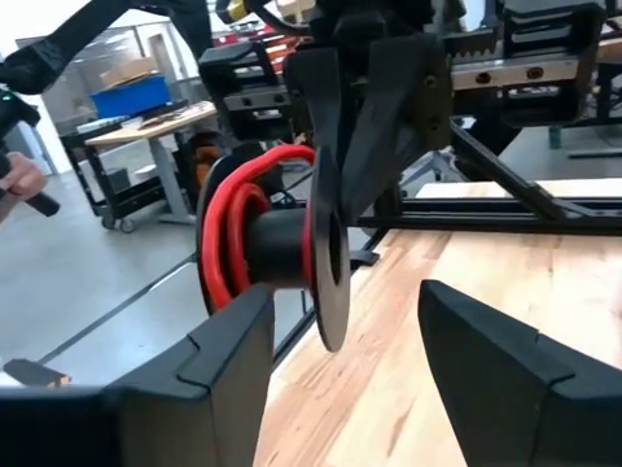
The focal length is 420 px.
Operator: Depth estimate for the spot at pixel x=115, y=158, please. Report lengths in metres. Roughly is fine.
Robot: The depth is 3.58 metres.
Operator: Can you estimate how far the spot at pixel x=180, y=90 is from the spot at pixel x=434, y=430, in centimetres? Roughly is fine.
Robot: Close to 369 centimetres.
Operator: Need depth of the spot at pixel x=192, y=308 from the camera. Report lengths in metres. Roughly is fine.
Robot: Around 2.10 metres.
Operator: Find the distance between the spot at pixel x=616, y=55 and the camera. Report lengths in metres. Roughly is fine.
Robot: 1.65 metres.
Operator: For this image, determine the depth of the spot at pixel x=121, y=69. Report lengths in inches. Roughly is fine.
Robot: I'd say 124 inches.
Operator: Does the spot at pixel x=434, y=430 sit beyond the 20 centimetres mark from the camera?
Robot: yes
